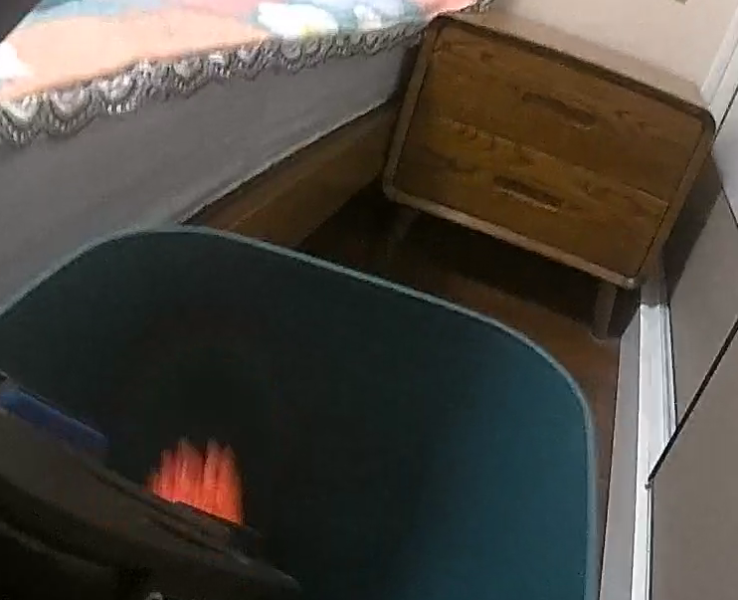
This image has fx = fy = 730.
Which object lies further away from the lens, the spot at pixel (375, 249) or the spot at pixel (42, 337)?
spot at pixel (375, 249)
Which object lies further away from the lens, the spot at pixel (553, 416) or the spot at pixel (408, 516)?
spot at pixel (408, 516)
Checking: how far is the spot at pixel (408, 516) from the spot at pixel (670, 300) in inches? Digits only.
37.4
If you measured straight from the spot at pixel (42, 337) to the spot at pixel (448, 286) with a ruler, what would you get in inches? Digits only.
41.3
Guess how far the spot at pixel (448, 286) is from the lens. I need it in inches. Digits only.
50.7
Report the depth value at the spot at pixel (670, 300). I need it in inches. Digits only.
46.4
